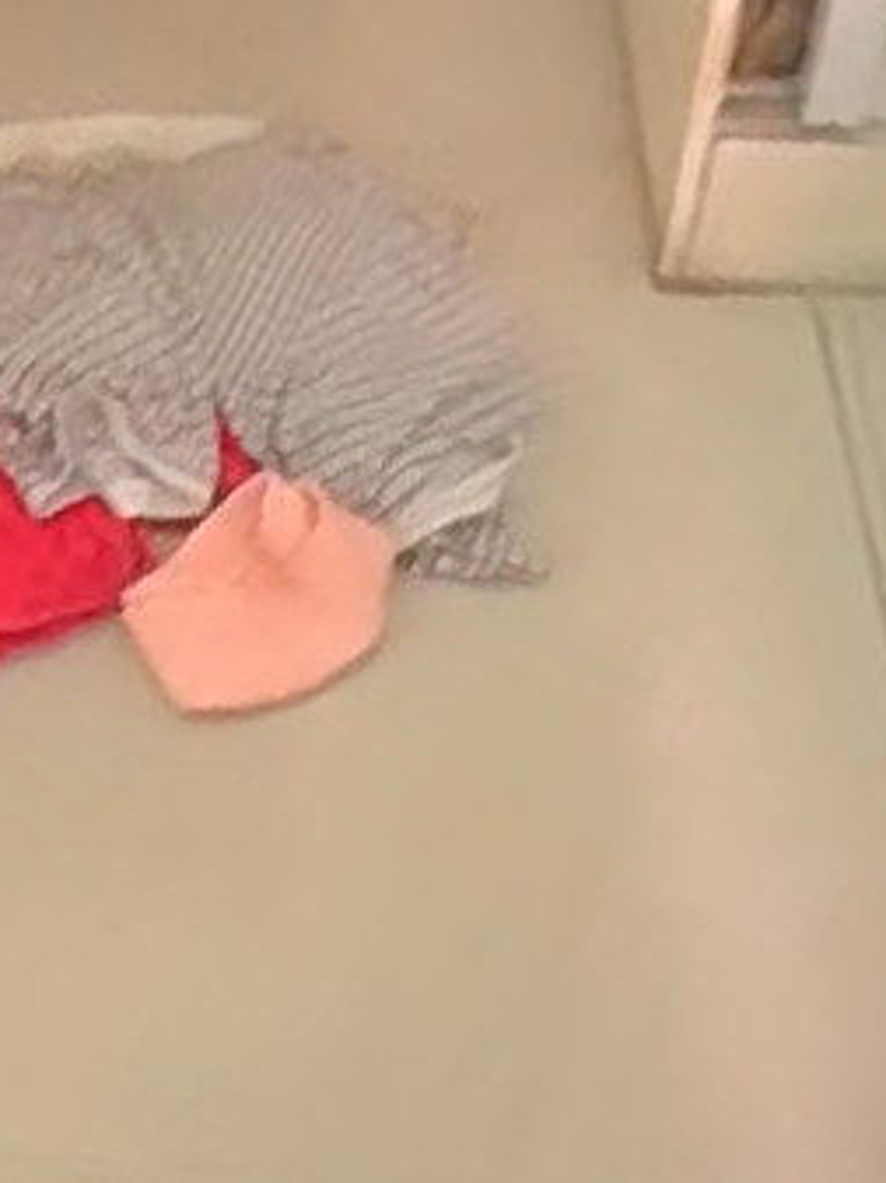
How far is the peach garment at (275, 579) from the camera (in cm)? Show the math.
Opposite edges: (169, 699), (367, 519)
Actual span: about 15.0 cm
Span in the image = sqrt((367 - 169)^2 + (699 - 519)^2) = 268 px
Focal length: about 2140 px
Distance from the camera = focal length * actual span / span in the image = 2140 * 15.0 / 268 = 119.8 cm
